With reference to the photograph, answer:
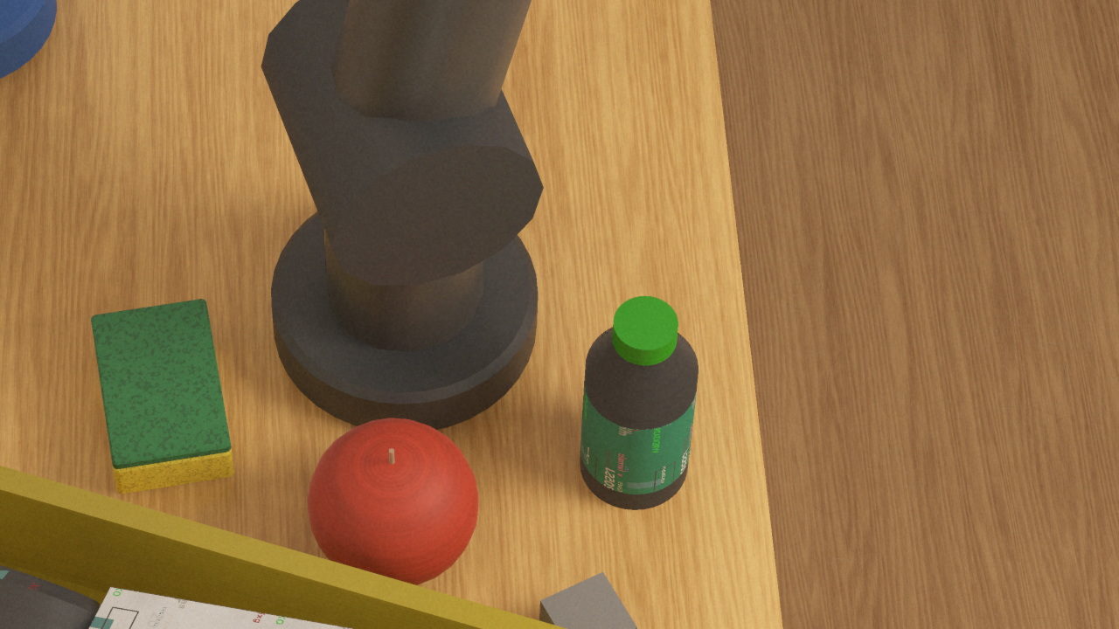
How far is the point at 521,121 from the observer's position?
1716mm

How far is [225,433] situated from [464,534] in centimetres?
13.2

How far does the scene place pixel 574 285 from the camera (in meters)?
1.659

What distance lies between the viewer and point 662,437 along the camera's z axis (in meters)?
1.533

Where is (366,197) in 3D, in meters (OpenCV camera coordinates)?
(-0.085, -0.052, 1.445)

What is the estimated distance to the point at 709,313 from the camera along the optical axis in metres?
1.651

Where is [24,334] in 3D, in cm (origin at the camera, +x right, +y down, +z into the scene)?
(-26.8, 1.0, 163.3)

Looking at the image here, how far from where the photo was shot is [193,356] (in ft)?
5.225

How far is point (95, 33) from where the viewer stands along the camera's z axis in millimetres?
1742

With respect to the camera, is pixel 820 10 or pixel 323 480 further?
pixel 820 10

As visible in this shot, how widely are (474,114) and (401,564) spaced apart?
21.6cm

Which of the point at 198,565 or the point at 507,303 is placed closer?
the point at 198,565

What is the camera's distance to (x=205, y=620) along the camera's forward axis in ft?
4.678

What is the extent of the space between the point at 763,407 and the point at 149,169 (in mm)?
770

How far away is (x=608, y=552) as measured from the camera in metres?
1.572

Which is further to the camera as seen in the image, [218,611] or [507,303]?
[507,303]

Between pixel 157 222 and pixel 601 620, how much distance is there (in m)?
0.336

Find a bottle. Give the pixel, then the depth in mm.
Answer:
[638,407], 1512 mm
